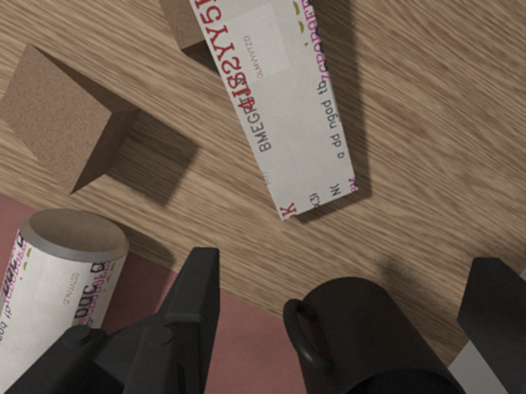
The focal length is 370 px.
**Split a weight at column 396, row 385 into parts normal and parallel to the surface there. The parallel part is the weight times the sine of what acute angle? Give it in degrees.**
90

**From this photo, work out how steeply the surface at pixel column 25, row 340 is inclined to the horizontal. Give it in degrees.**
2

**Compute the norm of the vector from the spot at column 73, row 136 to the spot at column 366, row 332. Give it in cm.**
21.1

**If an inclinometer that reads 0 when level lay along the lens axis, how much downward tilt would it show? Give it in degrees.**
74

